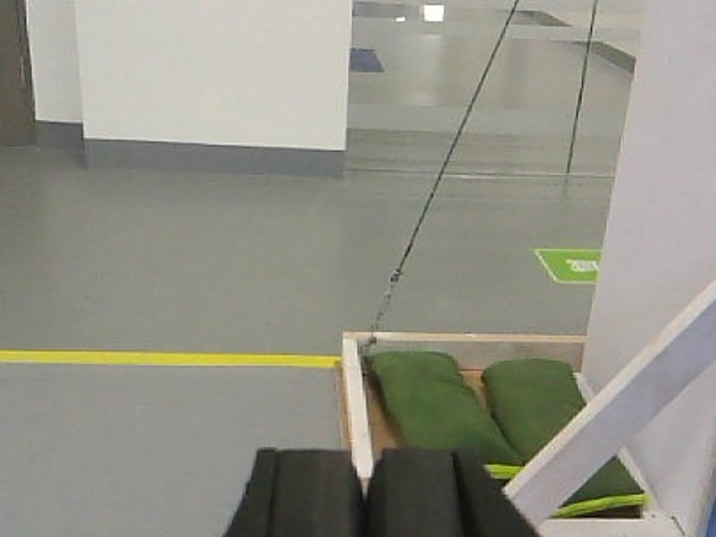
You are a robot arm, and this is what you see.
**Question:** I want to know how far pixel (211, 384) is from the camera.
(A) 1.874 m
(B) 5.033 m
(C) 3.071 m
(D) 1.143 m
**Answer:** (A) 1.874 m

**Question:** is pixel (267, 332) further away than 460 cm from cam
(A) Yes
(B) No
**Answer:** (B) No

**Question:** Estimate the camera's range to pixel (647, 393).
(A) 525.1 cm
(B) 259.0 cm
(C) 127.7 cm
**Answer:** (C) 127.7 cm

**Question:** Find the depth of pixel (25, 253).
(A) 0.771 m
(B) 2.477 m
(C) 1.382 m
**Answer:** (B) 2.477 m

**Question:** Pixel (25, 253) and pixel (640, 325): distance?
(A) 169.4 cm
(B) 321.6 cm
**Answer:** (A) 169.4 cm

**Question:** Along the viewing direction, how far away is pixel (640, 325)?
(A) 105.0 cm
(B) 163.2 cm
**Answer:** (B) 163.2 cm

